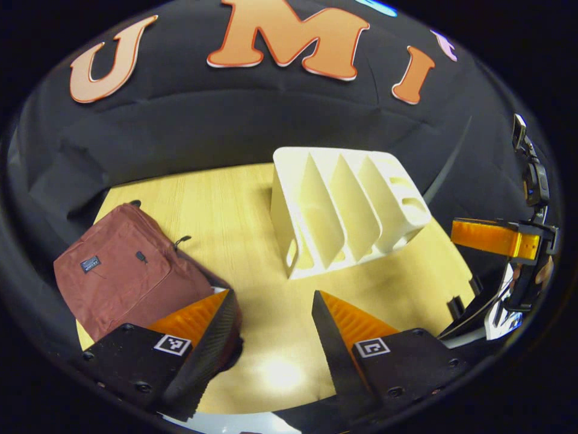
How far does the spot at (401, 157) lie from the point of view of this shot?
about 74.8 cm
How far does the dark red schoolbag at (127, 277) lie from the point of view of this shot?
about 24.4 cm
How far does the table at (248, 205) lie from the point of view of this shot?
about 51.2 cm
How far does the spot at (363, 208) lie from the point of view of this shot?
about 41.2 cm
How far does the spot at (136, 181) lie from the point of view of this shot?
about 51.0 cm
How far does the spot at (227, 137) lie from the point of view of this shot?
about 47.6 cm
